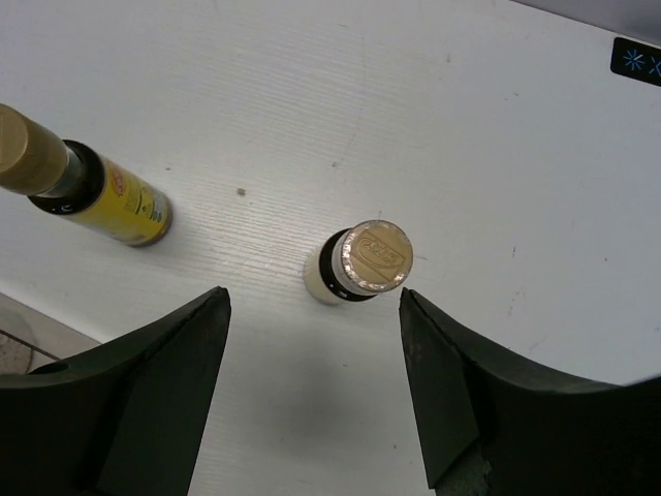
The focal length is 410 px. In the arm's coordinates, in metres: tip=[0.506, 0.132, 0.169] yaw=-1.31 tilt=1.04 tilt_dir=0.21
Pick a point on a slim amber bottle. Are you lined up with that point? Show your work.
Slim amber bottle: at (65, 178)
Going straight down, the gripper lands at: (303, 307)
Error right in the image ≈ -0.105 m
Error up in the image ≈ 0.051 m
Image right, in the arm's axes = (cos(yaw), sin(yaw)) = (cos(-1.31), sin(-1.31)) = (0.258, -0.966)
Image up, in the arm's axes = (-sin(yaw), cos(yaw)) = (0.966, 0.258)
Move = error right × image right + error up × image up = -0.105 × (0.258, -0.966) + 0.051 × (0.966, 0.258) = (0.022, 0.115) m
Goal = tip + move = (0.506, 0.132) + (0.022, 0.115) = (0.528, 0.247) m
Distance to move = √(0.022² + 0.115²) = 0.117 m
Lined up (within 0.02 m)? 0.117 ≥ 0.02, so no
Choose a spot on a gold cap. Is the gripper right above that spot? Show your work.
Gold cap: at (33, 154)
Going straight down, the gripper lands at: (303, 307)
Error right in the image ≈ -0.104 m
Error up in the image ≈ 0.052 m
Image right, in the arm's axes = (cos(yaw), sin(yaw)) = (cos(-1.31), sin(-1.31)) = (0.258, -0.966)
Image up, in the arm's axes = (-sin(yaw), cos(yaw)) = (0.966, 0.258)
Move = error right × image right + error up × image up = -0.104 × (0.258, -0.966) + 0.052 × (0.966, 0.258) = (0.023, 0.114) m
Goal = tip + move = (0.506, 0.132) + (0.023, 0.114) = (0.529, 0.246) m
Distance to move = √(0.023² + 0.114²) = 0.116 m
Lined up (within 0.02 m)? 0.116 ≥ 0.02, so no
